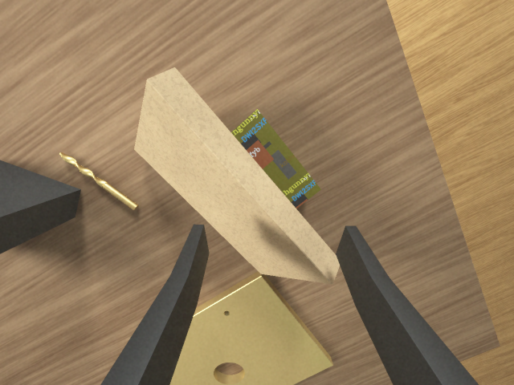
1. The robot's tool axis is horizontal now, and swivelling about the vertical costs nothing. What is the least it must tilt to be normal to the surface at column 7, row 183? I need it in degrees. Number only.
0
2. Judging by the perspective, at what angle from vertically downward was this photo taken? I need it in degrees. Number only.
16
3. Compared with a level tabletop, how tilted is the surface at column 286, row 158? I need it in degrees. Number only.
0
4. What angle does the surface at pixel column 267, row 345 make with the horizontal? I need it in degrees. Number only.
0
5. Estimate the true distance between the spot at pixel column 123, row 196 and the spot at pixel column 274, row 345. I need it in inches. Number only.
8.7
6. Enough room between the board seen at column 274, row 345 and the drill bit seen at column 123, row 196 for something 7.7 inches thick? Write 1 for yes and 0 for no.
0
